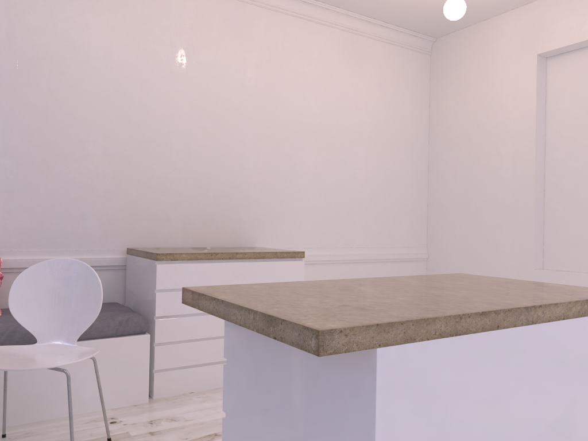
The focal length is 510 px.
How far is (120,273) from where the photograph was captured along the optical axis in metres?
3.52

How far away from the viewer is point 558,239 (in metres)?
4.16

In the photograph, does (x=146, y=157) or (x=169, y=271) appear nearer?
(x=169, y=271)

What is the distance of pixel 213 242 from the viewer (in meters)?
3.90

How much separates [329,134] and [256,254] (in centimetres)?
164

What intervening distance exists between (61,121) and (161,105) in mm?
684

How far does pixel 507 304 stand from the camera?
1.21 m

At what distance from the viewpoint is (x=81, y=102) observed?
3380mm

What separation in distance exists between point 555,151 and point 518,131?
1.12ft

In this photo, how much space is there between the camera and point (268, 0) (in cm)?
414

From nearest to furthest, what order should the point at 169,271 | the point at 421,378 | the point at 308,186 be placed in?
the point at 421,378 < the point at 169,271 < the point at 308,186

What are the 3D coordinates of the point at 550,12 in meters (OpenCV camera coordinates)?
(2.08, -1.68, 4.12)

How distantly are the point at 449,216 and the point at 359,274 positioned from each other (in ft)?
3.55

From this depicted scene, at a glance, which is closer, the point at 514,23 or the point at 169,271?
the point at 169,271

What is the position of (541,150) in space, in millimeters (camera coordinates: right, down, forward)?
(2064, -587, 4251)

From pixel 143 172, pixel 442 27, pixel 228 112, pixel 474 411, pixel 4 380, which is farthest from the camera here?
pixel 442 27

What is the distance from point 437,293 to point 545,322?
0.89 feet

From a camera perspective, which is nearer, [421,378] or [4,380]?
[421,378]

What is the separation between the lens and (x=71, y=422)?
1.97 m

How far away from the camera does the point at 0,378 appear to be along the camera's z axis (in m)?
2.49

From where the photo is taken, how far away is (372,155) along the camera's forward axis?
4.77 metres

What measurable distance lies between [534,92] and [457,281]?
316 centimetres

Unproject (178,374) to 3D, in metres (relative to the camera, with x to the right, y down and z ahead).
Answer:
(-0.69, 0.92, 3.02)
